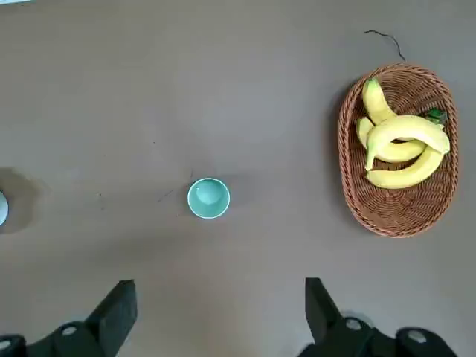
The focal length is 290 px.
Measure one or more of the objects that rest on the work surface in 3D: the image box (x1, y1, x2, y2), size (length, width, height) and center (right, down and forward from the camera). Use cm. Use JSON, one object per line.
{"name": "light blue round object", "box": [187, 178, 231, 219], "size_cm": [8.3, 7.3, 5.6], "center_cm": [-5.9, 4.0, 58.8]}

